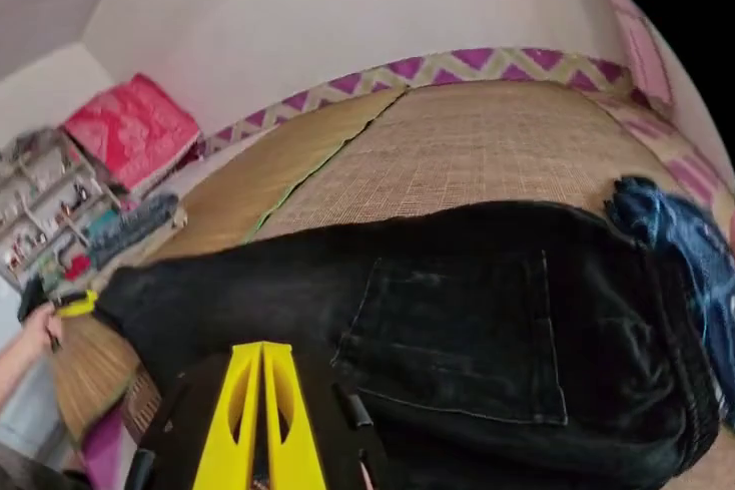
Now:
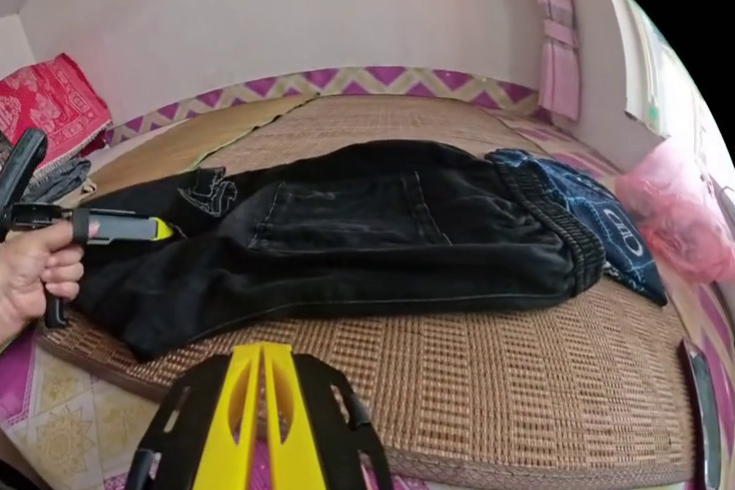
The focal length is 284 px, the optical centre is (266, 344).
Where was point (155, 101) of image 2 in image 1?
[241, 111]
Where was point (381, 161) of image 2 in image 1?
[497, 231]
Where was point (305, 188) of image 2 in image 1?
[405, 268]
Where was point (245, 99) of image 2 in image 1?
[333, 99]
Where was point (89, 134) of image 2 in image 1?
[181, 148]
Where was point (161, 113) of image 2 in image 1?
[249, 122]
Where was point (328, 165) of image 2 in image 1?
[432, 234]
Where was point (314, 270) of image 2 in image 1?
[396, 438]
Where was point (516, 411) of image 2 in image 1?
out of view
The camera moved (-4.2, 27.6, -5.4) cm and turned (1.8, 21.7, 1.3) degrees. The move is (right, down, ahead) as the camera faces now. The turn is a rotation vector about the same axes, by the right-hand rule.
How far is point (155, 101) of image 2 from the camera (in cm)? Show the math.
In image 1: (241, 111)
Lens distortion: too large to triangulate
Depth ~ 304.8 cm
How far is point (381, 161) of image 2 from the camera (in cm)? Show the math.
In image 1: (497, 231)
Lens distortion: too large to triangulate
Depth ~ 65.1 cm
